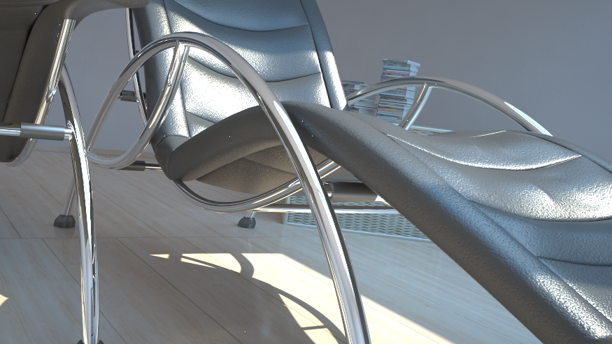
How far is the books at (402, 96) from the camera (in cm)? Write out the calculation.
Endpoints: (403, 59), (394, 124)
True size: about 30.7 cm
Size in pixels = sqrt((403 - 394)^2 + (124 - 59)^2) = 66 px
Focal length: about 620 px
Distance from the camera = focal length * true size / size in pixels = 620 * 30.7 / 66 = 288.4 cm
